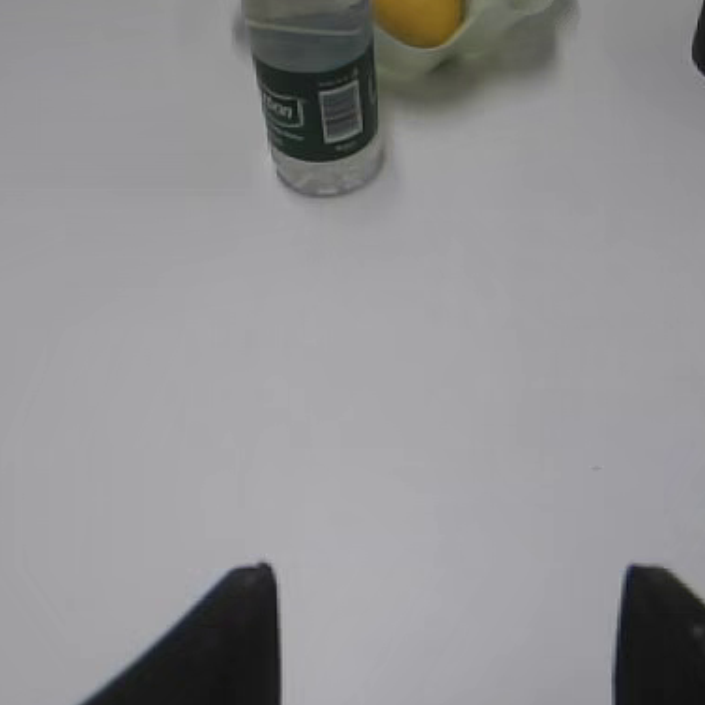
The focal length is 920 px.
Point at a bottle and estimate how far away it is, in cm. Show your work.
Location: (309, 25)
Edge pixels: (259, 85), (374, 76)
Size in the image = sqrt((374 - 259)^2 + (85 - 76)^2) = 115 px
True size: about 5.4 cm
Distance from the camera = focal length * true size / size in the image = 920 * 5.4 / 115 = 43.2 cm
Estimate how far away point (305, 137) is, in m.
0.438
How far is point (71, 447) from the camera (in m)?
0.377
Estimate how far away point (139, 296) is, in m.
0.428
